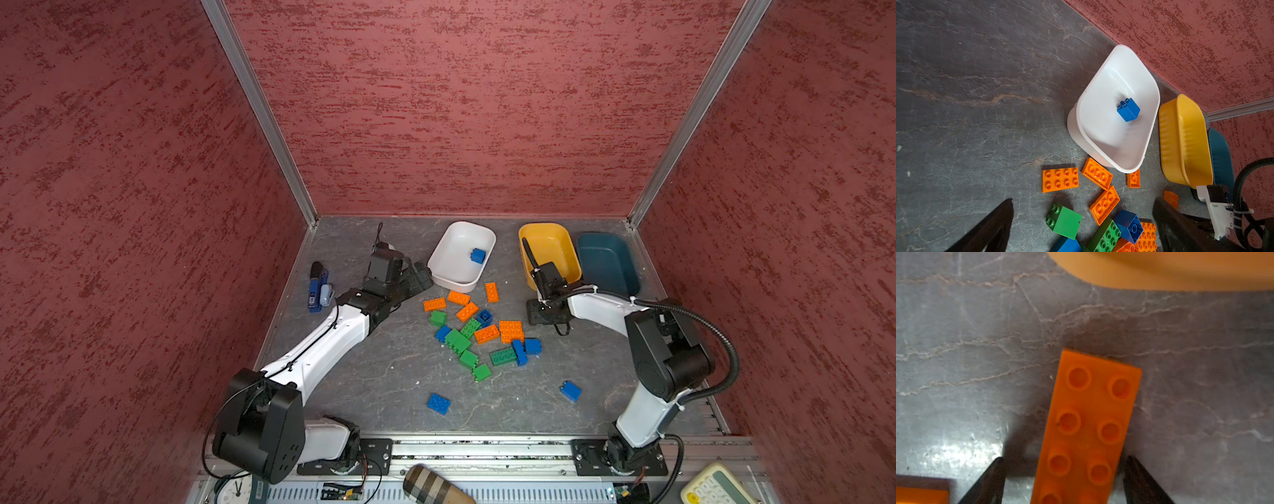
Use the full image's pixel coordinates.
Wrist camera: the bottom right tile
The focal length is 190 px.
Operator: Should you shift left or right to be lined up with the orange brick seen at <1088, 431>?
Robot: For the orange brick seen at <1088, 431>, it's right.
